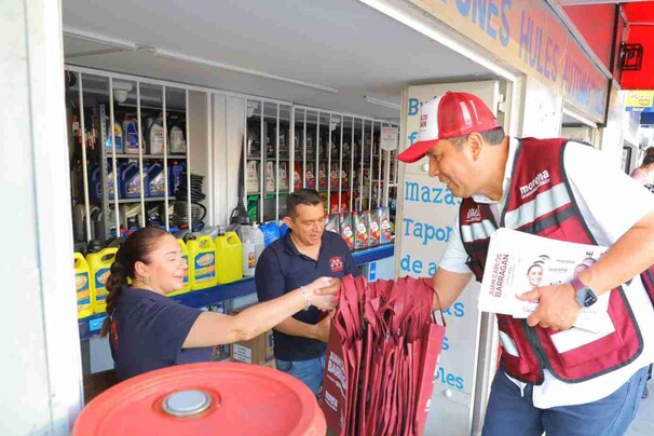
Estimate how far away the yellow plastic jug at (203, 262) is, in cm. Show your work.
Endpoints: (199, 235), (203, 289)
Real span ~ 39.0 cm
Span in the image = sqrt((203 - 199)**2 + (289 - 235)**2) = 54 px
Focal length ~ 500 px
Depth = focal length * real span / span in the image = 500 * 39.0 / 54 = 361.1 cm
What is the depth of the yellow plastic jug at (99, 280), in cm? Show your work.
Endpoints: (107, 247), (94, 313)
Real span ~ 40.3 cm
Span in the image = sqrt((107 - 94)**2 + (313 - 247)**2) = 67 px
Depth = focal length * real span / span in the image = 500 * 40.3 / 67 = 300.7 cm
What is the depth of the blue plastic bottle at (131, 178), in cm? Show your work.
Endpoints: (133, 162), (133, 199)
Real span ~ 30.1 cm
Span in the image = 199 - 162 = 37 px
Depth = focal length * real span / span in the image = 500 * 30.1 / 37 = 406.8 cm
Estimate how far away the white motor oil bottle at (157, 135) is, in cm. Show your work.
Endpoints: (156, 117), (155, 154)
Real span ~ 31.2 cm
Span in the image = sqrt((156 - 155)**2 + (154 - 117)**2) = 37 px
Depth = focal length * real span / span in the image = 500 * 31.2 / 37 = 421.6 cm
